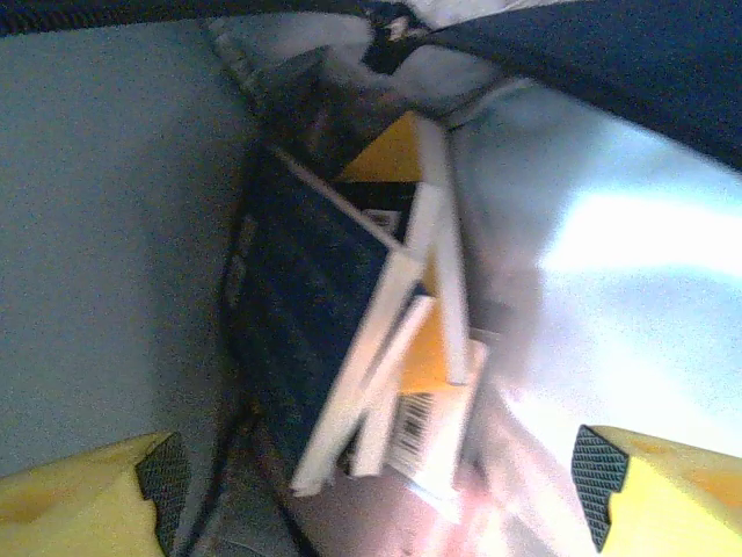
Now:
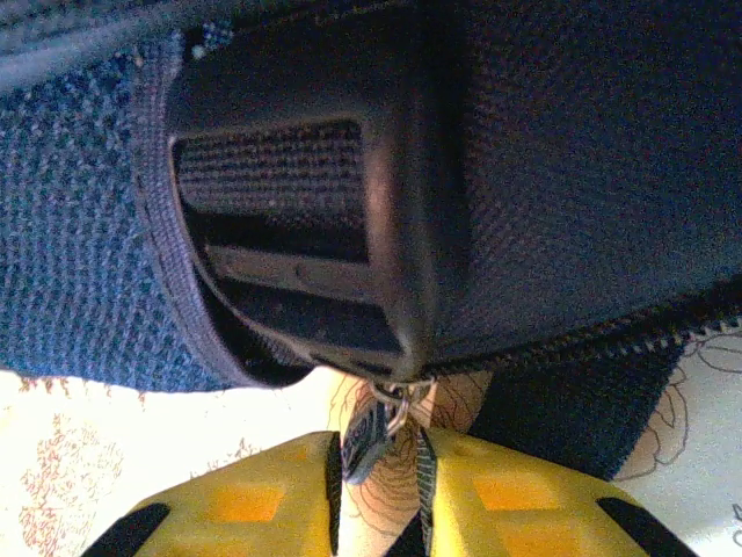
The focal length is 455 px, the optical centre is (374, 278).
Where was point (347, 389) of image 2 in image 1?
out of view
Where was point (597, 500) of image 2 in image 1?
on the gripper
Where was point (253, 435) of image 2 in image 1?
out of view
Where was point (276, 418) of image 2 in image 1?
out of view
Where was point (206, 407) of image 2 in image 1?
out of view
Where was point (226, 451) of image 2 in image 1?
out of view
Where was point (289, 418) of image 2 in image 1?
out of view
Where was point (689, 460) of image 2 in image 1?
out of view
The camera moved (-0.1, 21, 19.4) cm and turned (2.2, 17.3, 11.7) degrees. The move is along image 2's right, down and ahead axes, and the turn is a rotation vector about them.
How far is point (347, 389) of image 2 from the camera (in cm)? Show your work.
Same point in image 1: out of view, so can't triangulate
Depth ~ 10.6 cm
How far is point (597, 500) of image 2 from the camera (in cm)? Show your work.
Same point in image 1: it moves with the camera, so can't triangulate
Depth ~ 6.2 cm
